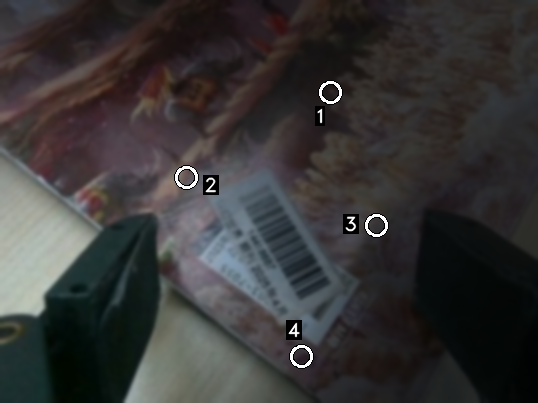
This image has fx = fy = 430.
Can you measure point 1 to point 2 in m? roughly 0.055 meters
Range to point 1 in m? roughly 0.140 meters
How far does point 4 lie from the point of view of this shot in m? roughly 0.103 meters
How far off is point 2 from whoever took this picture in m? roughly 0.123 meters
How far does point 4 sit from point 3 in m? roughly 0.040 meters
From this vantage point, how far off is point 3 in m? roughly 0.117 meters
